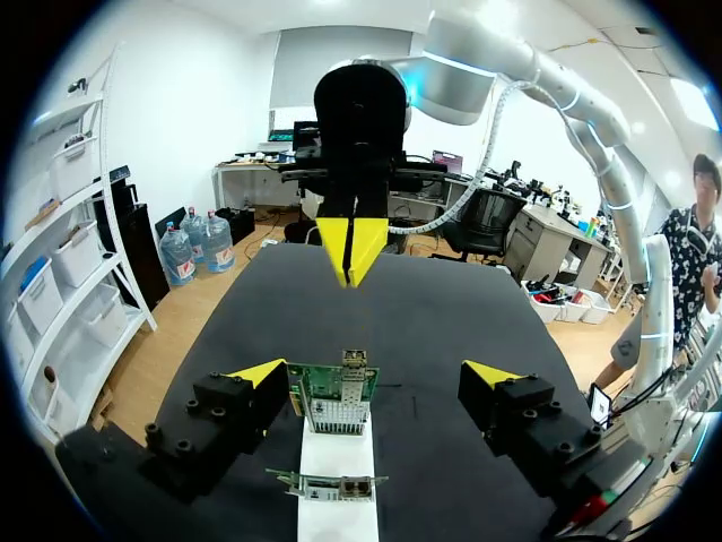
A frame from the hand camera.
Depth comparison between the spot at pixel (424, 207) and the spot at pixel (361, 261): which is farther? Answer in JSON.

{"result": "spot at pixel (424, 207)"}

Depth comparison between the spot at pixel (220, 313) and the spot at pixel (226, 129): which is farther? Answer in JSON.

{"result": "spot at pixel (226, 129)"}

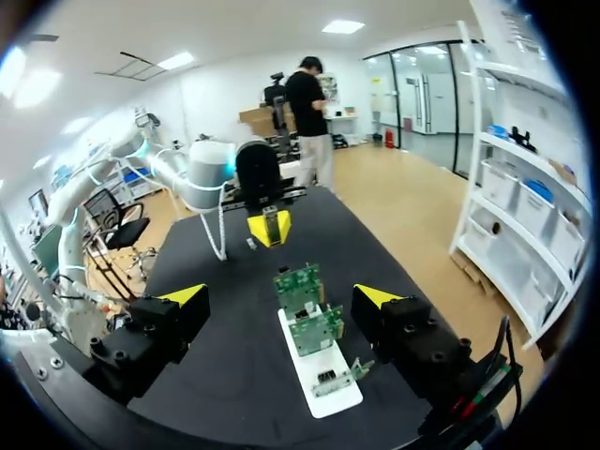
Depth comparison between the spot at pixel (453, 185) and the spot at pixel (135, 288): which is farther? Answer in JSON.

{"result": "spot at pixel (453, 185)"}

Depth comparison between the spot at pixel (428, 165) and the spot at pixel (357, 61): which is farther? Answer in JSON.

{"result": "spot at pixel (357, 61)"}

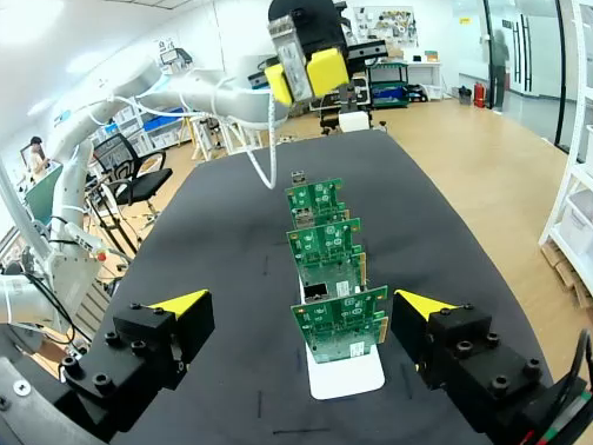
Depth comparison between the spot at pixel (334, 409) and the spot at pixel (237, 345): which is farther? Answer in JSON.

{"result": "spot at pixel (237, 345)"}

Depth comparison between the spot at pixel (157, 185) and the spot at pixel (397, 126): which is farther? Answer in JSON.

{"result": "spot at pixel (397, 126)"}

